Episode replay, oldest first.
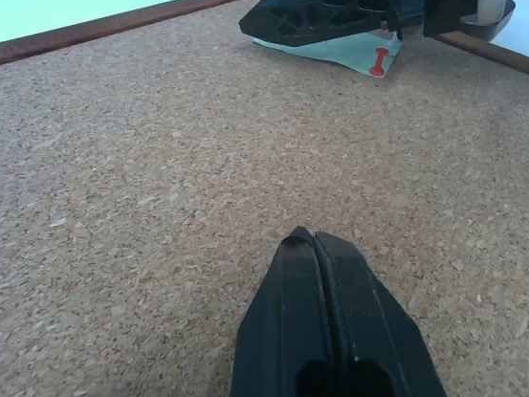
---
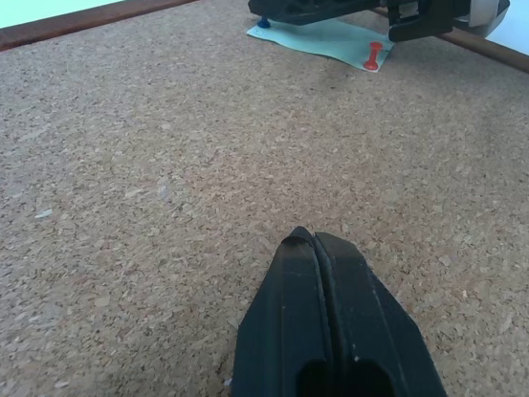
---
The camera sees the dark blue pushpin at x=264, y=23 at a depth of 21.7cm.
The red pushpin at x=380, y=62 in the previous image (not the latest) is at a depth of 19.9cm.
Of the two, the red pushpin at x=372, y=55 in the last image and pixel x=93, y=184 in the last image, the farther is the red pushpin at x=372, y=55 in the last image.
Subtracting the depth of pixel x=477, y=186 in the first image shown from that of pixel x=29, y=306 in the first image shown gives -4.0cm.
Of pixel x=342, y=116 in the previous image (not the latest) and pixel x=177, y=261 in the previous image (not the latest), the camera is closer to pixel x=177, y=261 in the previous image (not the latest).
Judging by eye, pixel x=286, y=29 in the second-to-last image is 18.9cm from the camera.
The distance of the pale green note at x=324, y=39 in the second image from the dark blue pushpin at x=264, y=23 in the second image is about 3.6cm.
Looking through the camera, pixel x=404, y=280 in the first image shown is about 10.6cm away.
